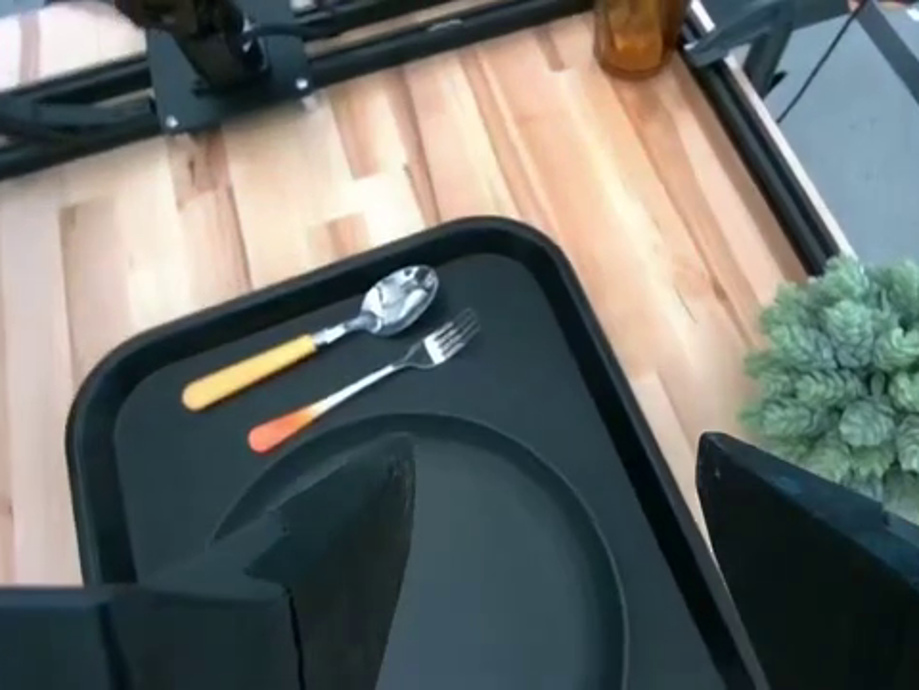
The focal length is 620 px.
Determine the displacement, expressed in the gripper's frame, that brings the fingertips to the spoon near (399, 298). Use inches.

left: 3.4 in, down: 2.6 in and forward: 13.0 in

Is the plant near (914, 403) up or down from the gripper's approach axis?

down

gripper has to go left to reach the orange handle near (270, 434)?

yes

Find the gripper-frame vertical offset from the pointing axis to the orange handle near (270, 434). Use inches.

down: 5.7 in

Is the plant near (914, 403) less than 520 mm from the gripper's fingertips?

yes

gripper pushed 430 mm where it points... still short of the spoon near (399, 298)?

no

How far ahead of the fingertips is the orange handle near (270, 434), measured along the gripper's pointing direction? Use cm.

27.7 cm

